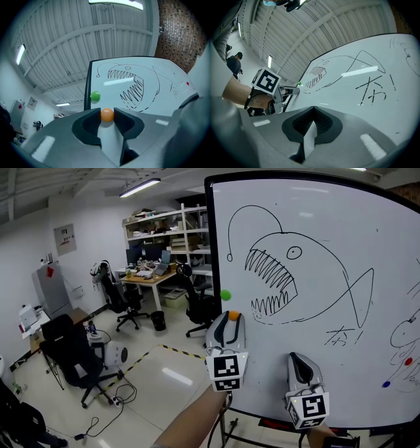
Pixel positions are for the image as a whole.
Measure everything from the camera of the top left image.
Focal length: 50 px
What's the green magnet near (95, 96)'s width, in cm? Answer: My estimate is 2.8 centimeters.
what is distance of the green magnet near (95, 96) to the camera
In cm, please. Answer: That's 13.4 centimeters.
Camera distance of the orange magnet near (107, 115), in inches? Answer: I'd estimate 3.9 inches.
